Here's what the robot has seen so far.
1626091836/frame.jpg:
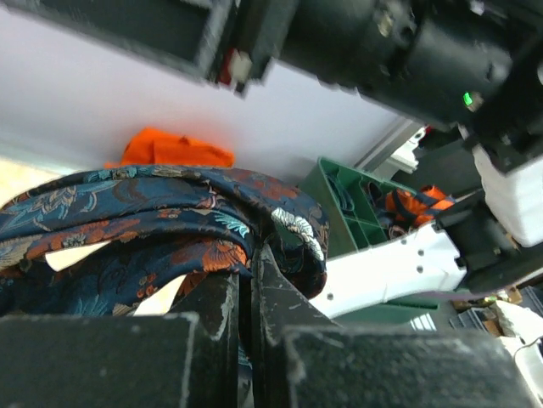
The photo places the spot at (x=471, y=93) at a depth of 175 mm.
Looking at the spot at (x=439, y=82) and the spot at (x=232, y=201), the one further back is the spot at (x=439, y=82).
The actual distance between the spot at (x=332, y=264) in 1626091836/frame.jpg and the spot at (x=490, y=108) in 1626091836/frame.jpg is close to 239 mm.
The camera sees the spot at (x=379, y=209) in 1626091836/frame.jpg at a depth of 690 mm.
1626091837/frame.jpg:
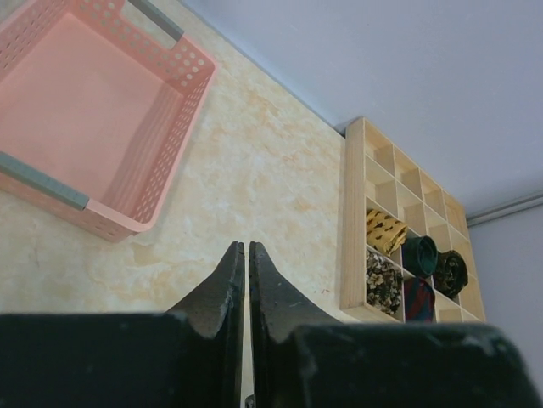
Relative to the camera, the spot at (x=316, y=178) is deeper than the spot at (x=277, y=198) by 101 mm.
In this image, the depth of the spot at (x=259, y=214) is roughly 577 mm.
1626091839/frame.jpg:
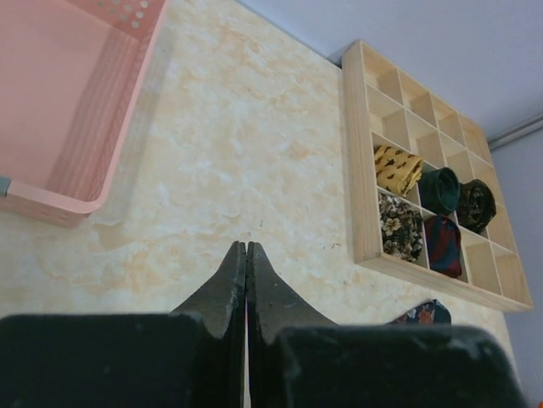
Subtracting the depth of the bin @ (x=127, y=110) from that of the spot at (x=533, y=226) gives 523 mm.
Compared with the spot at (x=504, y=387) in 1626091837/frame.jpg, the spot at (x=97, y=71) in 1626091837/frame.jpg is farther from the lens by 435 mm.
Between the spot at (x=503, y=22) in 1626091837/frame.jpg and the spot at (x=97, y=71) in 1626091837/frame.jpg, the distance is 654 mm.
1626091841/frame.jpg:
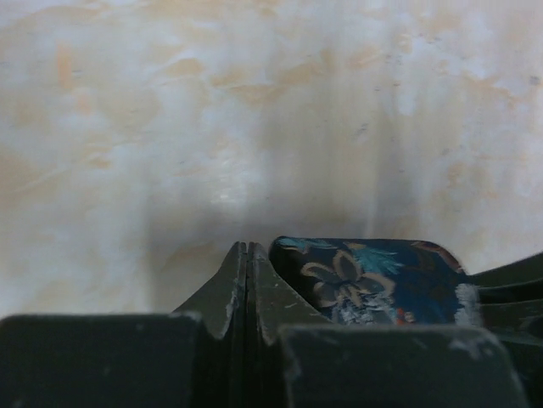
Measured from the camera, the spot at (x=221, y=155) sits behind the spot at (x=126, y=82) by 20 mm.
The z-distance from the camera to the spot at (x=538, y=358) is 135 mm.
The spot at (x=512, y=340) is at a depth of 125 mm.
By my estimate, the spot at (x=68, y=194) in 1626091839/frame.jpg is 340 mm from the camera.
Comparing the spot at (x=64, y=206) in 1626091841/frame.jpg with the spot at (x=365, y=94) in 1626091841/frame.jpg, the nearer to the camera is the spot at (x=64, y=206) in 1626091841/frame.jpg.
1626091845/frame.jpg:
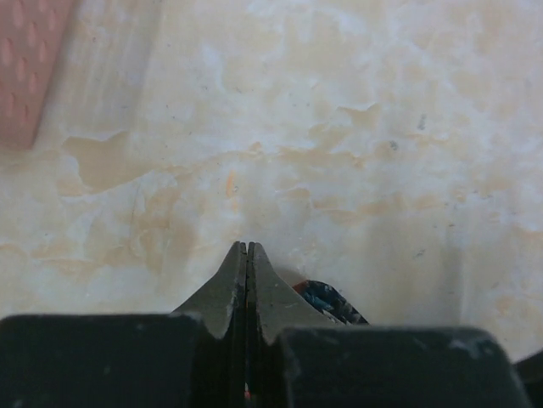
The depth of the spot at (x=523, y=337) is 252 mm.
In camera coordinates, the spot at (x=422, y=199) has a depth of 233 mm.
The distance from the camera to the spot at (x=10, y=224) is 166 mm.
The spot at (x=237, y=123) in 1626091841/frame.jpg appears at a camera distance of 144 mm.
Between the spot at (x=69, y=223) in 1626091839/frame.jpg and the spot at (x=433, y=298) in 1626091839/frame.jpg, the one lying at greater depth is the spot at (x=433, y=298) in 1626091839/frame.jpg.
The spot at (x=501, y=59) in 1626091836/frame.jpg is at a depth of 171 mm.
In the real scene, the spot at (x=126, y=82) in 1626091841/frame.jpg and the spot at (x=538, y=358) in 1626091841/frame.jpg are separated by 174 mm, point to point.
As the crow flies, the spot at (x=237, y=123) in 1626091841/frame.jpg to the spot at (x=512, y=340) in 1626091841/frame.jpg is 122 mm.
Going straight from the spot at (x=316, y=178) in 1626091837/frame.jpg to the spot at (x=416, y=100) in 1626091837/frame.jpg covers 284 mm.
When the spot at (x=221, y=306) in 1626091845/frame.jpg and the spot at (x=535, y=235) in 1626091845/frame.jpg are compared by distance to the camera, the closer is the spot at (x=221, y=306) in 1626091845/frame.jpg.
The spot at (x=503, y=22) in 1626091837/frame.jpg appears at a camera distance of 635 mm.
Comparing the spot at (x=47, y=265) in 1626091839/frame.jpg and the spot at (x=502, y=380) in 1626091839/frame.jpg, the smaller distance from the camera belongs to the spot at (x=502, y=380) in 1626091839/frame.jpg.
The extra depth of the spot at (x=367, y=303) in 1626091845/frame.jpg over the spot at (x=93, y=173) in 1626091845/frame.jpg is 42 mm.
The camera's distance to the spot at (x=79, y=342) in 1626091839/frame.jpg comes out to 32 mm.
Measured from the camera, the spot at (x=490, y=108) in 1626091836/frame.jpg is 199 mm away.
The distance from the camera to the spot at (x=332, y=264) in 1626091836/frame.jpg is 402 mm.
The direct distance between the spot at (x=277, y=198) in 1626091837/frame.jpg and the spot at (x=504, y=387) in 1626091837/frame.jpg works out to 586 mm.
